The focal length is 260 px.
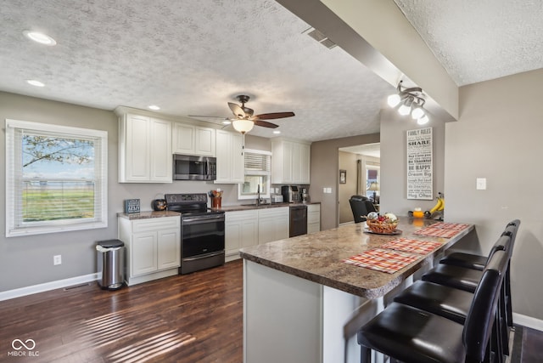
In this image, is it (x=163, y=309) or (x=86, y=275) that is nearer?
(x=163, y=309)

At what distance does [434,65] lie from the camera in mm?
2104

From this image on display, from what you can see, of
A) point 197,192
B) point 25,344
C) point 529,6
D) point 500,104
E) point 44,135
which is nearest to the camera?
point 529,6

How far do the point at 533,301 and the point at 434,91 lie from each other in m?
2.10

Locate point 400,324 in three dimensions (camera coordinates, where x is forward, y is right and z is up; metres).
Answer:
(1.21, 0.60, -0.67)

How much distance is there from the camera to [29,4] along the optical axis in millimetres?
1507

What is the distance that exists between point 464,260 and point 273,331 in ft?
5.87

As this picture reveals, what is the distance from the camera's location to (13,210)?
2975mm

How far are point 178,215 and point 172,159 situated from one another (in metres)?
0.91

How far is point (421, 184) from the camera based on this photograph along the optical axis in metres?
3.16

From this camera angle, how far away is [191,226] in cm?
374

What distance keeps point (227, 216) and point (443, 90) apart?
10.8 feet

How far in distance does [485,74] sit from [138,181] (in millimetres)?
4200

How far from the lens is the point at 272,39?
1.87 metres

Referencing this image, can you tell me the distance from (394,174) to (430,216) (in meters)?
0.65

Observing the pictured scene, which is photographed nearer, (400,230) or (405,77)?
(405,77)

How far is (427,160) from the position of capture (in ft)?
10.2

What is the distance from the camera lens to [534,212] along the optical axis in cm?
230

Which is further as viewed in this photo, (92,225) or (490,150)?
(92,225)

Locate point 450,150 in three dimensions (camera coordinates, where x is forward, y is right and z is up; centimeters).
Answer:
(275, 192, 33)

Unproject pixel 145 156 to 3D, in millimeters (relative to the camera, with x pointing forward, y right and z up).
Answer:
(3674, -1802, 352)

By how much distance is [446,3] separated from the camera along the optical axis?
1444 mm

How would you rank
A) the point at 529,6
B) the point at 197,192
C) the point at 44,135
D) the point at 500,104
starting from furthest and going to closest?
the point at 197,192, the point at 44,135, the point at 500,104, the point at 529,6
